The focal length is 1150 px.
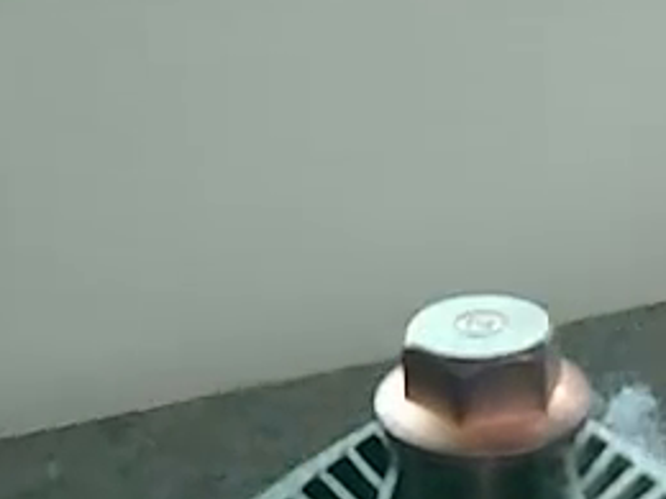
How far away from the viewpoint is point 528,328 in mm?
123

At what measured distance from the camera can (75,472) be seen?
515mm

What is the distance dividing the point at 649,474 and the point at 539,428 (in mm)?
13

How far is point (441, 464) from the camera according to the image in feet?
0.391

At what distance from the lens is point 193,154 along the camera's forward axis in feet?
1.627

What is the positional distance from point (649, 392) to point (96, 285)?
0.247 metres

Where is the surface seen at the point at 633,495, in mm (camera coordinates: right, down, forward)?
(29, 24, 111)

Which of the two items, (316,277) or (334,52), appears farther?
(316,277)

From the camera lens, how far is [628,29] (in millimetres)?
496

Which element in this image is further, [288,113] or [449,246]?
[449,246]

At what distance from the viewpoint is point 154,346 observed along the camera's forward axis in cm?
53.5

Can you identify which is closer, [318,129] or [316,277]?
[318,129]

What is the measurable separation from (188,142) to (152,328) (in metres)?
0.091

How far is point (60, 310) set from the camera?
520mm

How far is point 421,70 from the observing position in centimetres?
49.2

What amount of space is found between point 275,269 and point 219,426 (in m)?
0.074

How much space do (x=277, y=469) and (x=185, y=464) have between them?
41 millimetres

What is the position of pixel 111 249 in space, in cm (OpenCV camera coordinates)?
(-9.3, 0.0, 51.0)

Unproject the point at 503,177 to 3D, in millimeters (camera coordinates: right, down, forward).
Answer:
(77, -33, 522)

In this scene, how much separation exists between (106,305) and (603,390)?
22.2cm

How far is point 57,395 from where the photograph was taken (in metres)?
0.538
